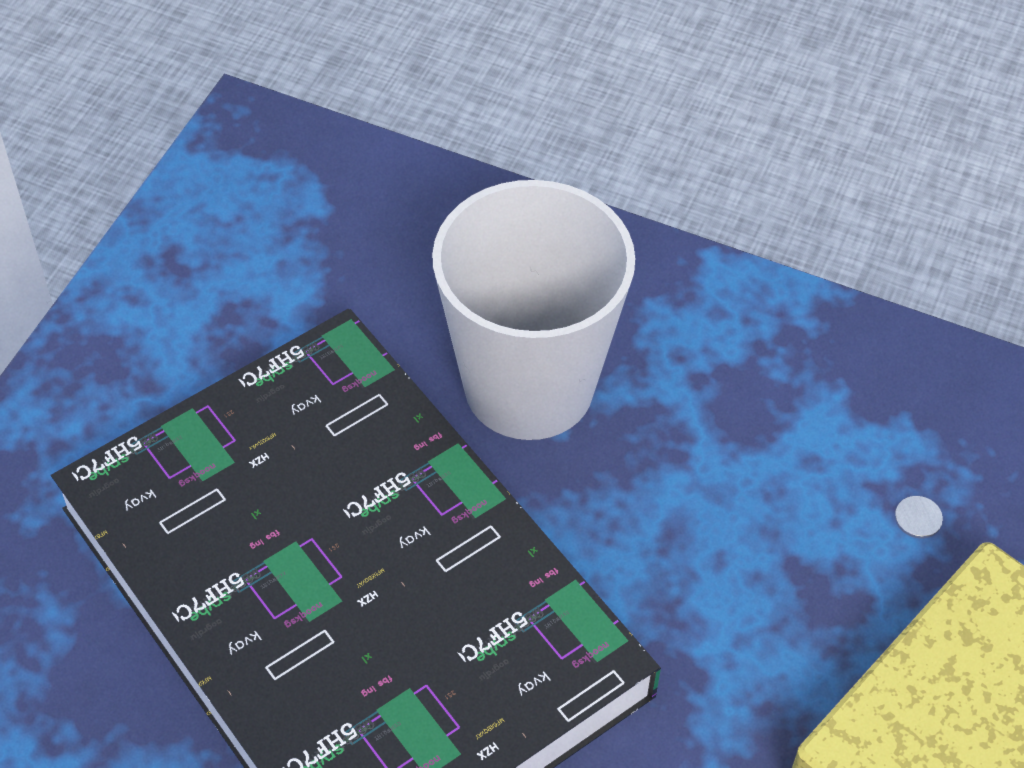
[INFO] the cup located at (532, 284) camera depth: 73.7 centimeters
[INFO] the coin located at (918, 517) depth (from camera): 71.3 centimeters
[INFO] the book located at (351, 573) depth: 67.0 centimeters
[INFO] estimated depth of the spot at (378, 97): 171.8 centimeters
